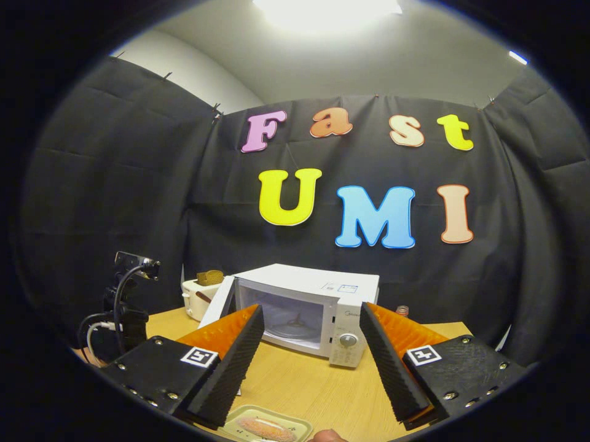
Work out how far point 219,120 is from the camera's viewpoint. About 137.4 centimeters.
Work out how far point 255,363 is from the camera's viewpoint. About 39.7 centimeters.
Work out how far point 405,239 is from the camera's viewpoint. About 75.1 centimeters.
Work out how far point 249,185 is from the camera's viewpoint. About 108.6 centimeters.
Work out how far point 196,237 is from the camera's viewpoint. About 109.8 centimeters.
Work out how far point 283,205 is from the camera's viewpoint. About 99.5 centimeters.
